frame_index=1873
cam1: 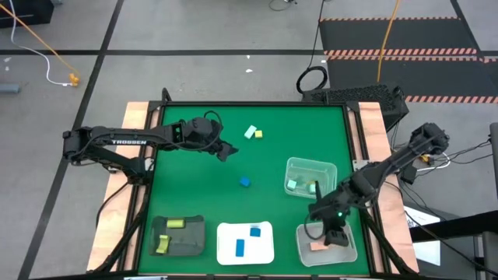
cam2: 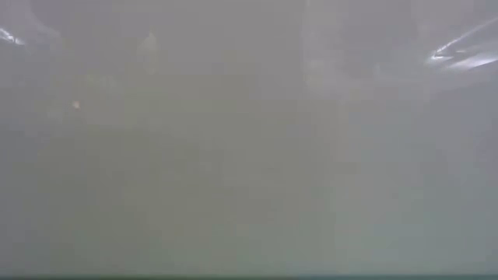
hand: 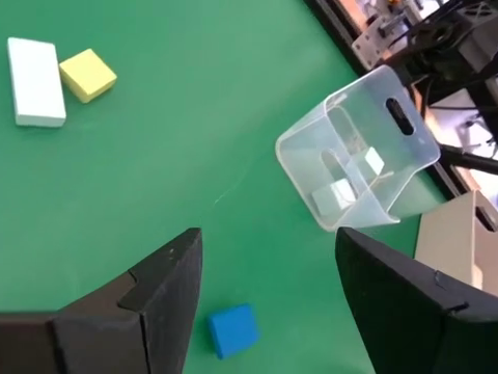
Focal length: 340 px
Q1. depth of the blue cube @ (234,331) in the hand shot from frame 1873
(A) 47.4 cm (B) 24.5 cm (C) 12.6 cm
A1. B

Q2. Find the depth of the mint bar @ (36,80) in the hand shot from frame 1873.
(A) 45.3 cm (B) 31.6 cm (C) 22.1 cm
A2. C

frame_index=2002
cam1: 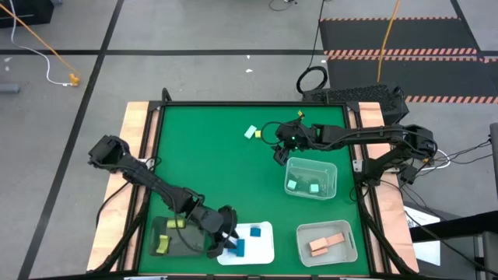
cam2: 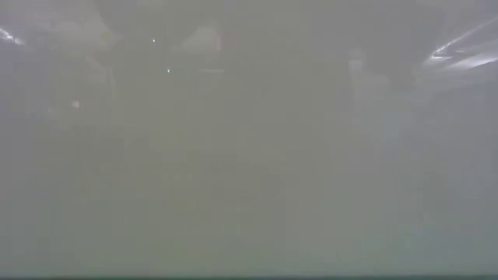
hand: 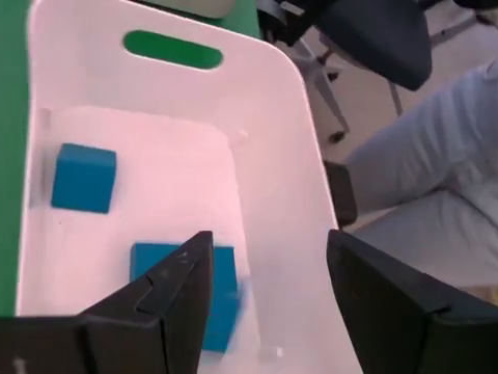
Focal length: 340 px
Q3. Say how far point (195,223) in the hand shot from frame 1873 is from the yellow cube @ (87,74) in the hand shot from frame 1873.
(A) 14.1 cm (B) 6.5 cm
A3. A

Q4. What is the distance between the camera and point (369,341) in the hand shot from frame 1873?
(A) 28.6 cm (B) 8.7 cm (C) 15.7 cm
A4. B

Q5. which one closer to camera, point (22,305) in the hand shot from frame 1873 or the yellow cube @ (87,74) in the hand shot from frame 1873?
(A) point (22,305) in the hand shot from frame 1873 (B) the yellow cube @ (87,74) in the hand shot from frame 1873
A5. A

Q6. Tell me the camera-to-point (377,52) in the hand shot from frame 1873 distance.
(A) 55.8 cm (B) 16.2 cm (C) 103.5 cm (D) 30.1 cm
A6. A

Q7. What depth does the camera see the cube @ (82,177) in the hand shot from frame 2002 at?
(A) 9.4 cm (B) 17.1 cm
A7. B

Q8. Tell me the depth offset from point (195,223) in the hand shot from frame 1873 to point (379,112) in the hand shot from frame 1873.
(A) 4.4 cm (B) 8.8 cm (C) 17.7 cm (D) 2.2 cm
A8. C

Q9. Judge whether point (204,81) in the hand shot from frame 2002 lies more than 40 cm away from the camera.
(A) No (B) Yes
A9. A

